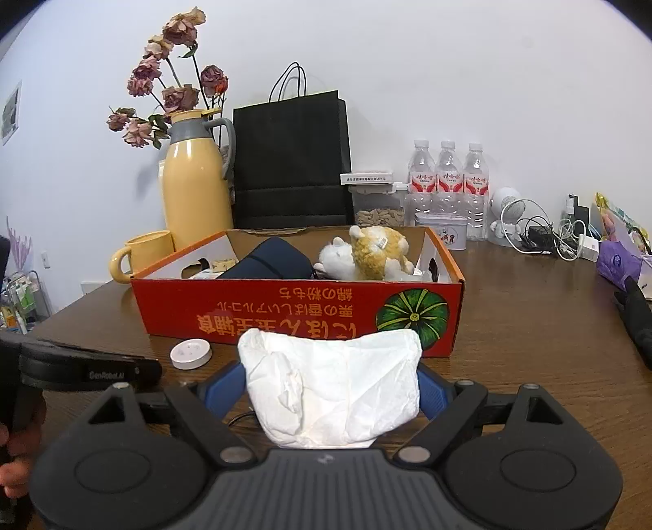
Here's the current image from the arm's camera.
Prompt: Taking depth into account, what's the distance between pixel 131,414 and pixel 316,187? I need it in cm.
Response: approximately 58.1 centimetres

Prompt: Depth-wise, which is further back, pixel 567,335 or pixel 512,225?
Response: pixel 512,225

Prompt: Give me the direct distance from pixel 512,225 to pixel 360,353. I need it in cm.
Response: approximately 63.2 centimetres

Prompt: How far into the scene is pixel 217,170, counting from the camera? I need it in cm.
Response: approximately 51.9 centimetres

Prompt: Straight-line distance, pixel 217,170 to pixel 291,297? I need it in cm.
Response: approximately 40.7 centimetres

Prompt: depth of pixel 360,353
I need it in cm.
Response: approximately 13.1 centimetres

